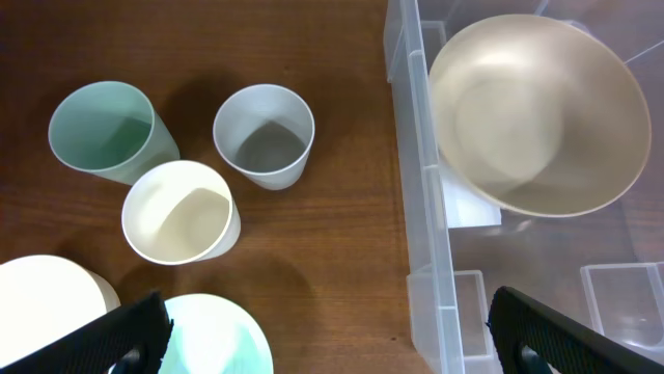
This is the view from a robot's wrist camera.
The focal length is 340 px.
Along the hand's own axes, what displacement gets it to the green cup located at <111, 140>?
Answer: Left: 8.1 inches / down: 1.0 inches / forward: 8.9 inches
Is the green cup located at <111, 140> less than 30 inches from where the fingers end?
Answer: Yes
